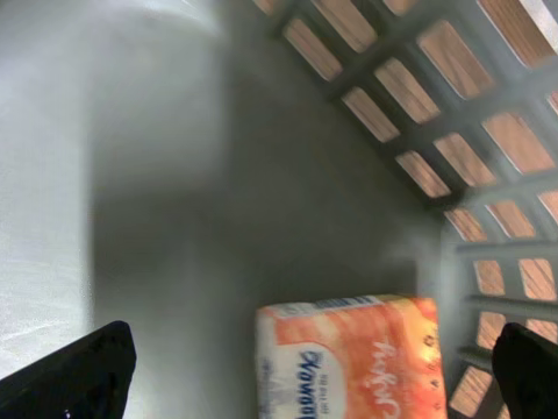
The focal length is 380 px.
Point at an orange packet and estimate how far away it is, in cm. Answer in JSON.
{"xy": [350, 355], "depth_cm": 13.9}
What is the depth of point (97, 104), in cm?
13.5
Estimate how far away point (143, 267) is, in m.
0.138
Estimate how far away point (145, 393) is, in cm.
13.5
